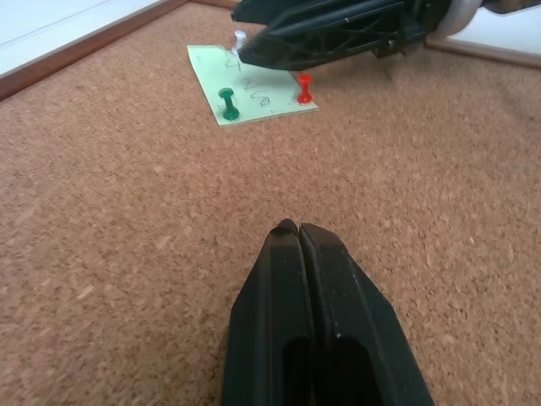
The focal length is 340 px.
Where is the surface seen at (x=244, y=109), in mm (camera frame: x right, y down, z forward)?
(-12, -46, 159)

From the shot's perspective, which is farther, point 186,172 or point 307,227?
point 186,172

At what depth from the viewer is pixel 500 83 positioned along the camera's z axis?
18.6 centimetres

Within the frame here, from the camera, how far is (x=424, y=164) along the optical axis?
0.136 meters

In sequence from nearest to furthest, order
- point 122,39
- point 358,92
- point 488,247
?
point 488,247
point 358,92
point 122,39

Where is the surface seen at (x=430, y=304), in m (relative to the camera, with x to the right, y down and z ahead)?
(0.046, 0.029, 0.095)

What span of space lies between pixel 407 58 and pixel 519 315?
163mm

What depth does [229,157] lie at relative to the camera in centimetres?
13.5

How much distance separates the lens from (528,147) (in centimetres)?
14.5

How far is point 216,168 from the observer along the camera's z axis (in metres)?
0.130

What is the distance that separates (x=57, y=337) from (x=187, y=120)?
0.100 m

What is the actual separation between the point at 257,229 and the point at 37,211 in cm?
7.5

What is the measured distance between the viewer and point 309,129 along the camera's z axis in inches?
5.90

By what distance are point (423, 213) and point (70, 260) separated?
11.7cm

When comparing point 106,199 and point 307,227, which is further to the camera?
point 106,199

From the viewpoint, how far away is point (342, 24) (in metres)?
0.142

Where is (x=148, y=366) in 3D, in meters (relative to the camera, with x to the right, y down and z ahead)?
(-0.030, 0.040, 0.081)

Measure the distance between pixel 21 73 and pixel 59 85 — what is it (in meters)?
0.021

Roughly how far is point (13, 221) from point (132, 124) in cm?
6.1

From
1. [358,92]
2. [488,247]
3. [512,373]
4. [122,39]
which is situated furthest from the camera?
[122,39]

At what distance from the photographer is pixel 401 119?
6.20 inches

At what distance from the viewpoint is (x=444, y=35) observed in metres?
0.168

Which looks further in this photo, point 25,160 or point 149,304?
point 25,160
